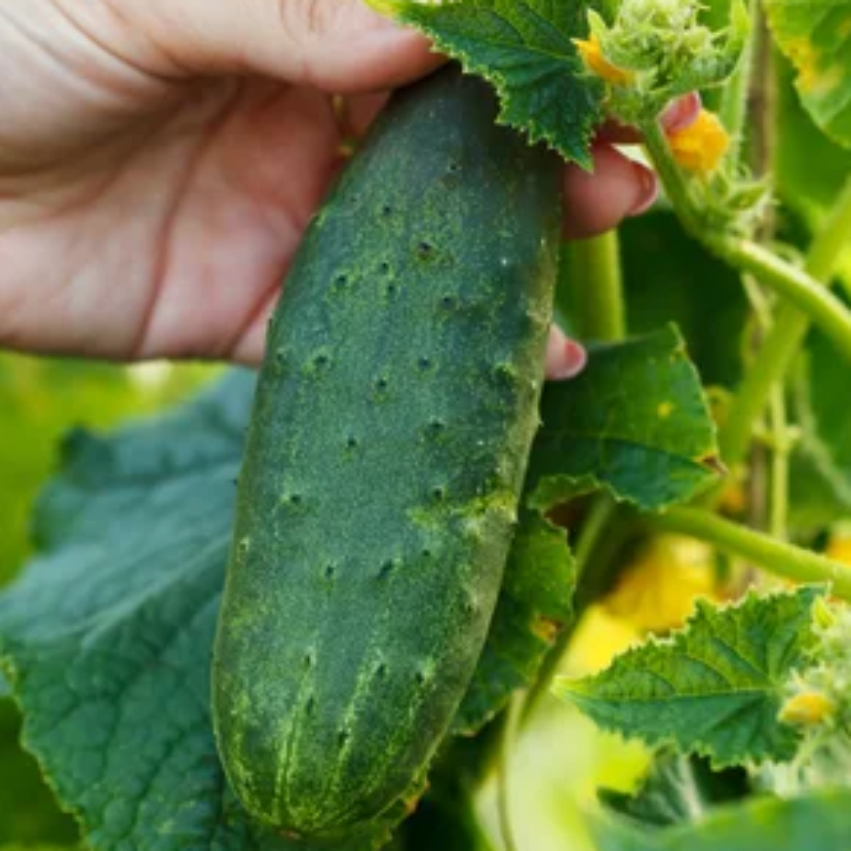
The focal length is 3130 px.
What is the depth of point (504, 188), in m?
0.566
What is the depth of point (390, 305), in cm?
55.5
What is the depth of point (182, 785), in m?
0.579
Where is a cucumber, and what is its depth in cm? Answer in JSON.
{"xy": [384, 460], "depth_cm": 54.3}
